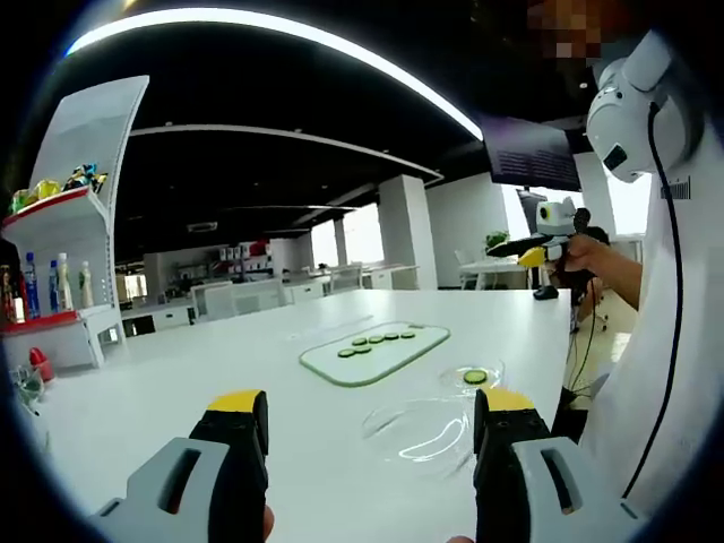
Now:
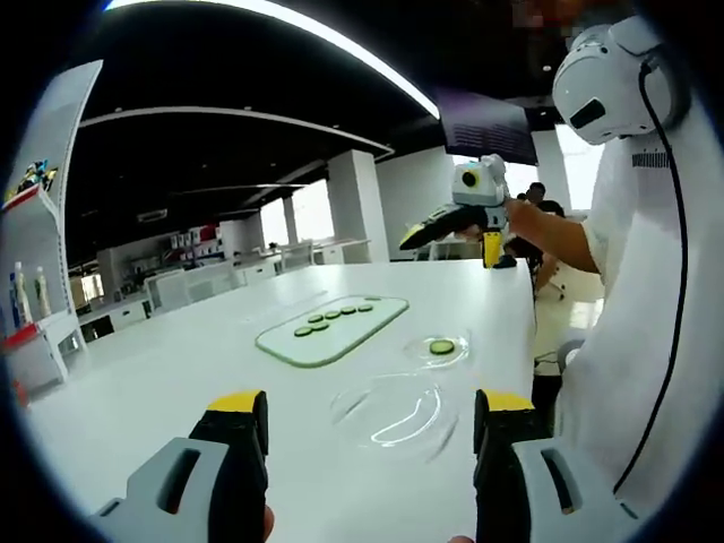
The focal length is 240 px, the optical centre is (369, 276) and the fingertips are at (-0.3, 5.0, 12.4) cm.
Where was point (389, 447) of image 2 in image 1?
[414, 463]
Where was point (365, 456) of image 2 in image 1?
[390, 470]
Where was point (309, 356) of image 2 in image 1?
[349, 377]
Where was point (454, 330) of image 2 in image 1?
[490, 361]
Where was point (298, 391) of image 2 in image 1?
[334, 407]
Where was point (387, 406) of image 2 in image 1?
[417, 427]
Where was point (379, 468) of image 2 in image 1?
[401, 482]
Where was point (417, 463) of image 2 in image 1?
[437, 479]
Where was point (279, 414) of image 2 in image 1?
[310, 426]
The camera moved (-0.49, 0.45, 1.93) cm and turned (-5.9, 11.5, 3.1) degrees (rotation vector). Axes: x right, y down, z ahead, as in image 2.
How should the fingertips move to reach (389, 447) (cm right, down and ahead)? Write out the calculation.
Same point in image 1: (414, 463)
Lens distortion: too large to triangulate
Depth ≈ 15.8 cm
Right of the camera ≈ 1.7 cm
Down from the camera ≈ 13.9 cm
From the fingertips = (right, down, depth) - fingertips = (1.7, 13.9, 15.8) - (-0.3, 5.0, 12.4) = (2.0, 8.9, 3.4) cm
Between the fingers? no
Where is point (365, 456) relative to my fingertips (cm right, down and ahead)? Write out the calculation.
Same point in image 1: (390, 470)
Lens distortion: too large to triangulate
Depth ≈ 15.1 cm
Right of the camera ≈ -0.3 cm
Down from the camera ≈ 14.3 cm
From the fingertips = (right, down, depth) - fingertips = (-0.3, 14.3, 15.1) - (-0.3, 5.0, 12.4) = (0.0, 9.3, 2.7) cm
Between the fingers? no
